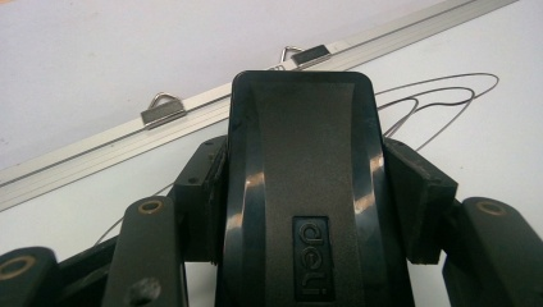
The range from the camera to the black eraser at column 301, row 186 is 7.2 centimeters.
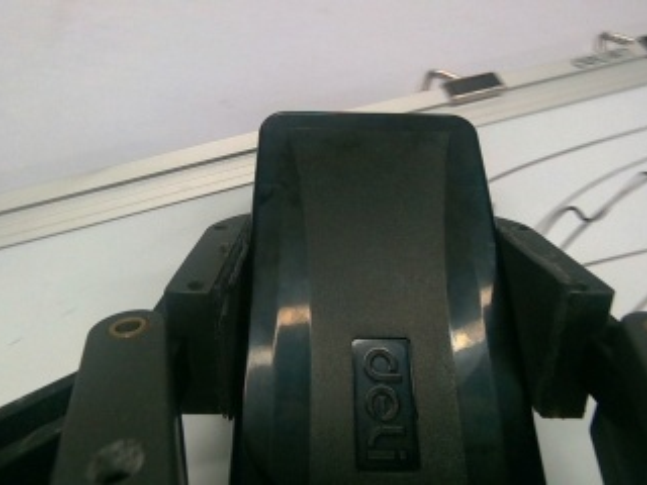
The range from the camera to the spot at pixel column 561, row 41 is 16.7 centimeters.
